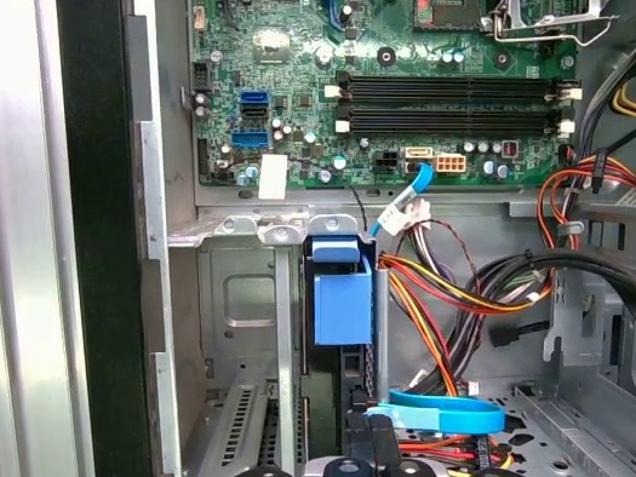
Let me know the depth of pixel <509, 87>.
About 301 mm.
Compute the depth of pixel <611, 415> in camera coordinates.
About 273 mm.
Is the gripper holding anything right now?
Nothing that can be clearly seen
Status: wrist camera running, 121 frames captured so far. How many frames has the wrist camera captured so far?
121 frames
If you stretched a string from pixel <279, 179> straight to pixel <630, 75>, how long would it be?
About 229 mm.
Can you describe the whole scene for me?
An open metal computer case shows a green circuit board at the top, with long black slots and several connectors. Below it are metal bays, a bright blue plastic part and bundles of red, yellow, orange and black wires. Part of the gripper shows at the bottom edge.
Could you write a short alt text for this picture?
The inside of an open desktop computer case, seen from above.
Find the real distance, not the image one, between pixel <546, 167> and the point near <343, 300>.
About 211 mm.
